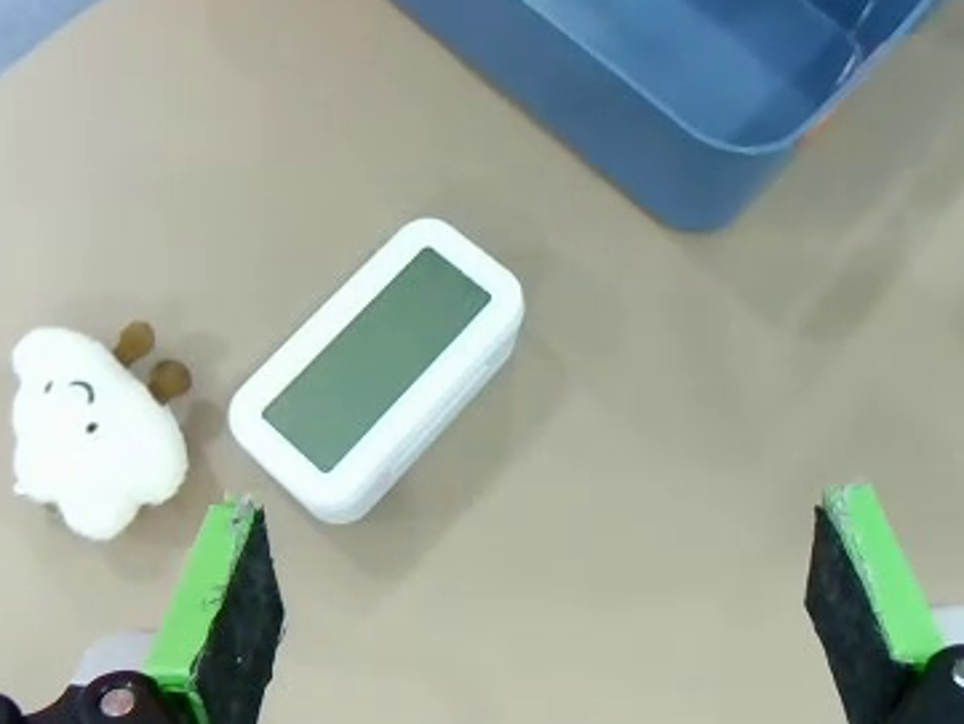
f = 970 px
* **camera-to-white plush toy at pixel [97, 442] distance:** 38.3 centimetres
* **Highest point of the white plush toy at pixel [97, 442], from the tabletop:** 4.4 centimetres
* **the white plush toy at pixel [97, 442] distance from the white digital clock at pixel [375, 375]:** 12.7 centimetres
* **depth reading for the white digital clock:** 40.7 centimetres
